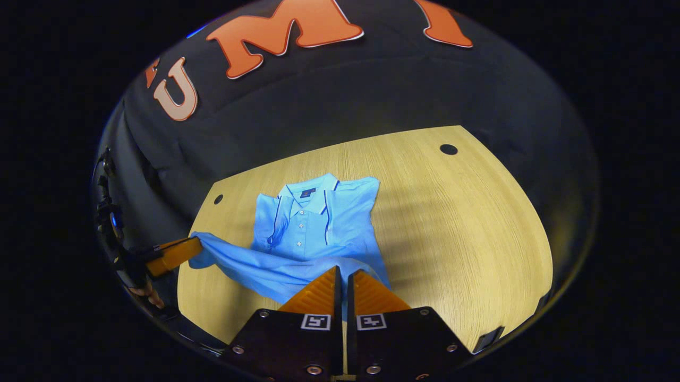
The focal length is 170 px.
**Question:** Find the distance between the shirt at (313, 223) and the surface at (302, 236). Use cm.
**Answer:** About 4.0 centimetres.

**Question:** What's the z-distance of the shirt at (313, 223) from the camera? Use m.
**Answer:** About 0.356 metres.

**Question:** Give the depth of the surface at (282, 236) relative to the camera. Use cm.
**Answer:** About 35.2 centimetres.

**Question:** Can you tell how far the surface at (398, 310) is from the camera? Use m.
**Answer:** About 0.074 metres.

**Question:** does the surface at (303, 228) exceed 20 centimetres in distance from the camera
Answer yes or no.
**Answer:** Yes.

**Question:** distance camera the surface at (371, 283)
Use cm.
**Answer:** About 11.2 centimetres.

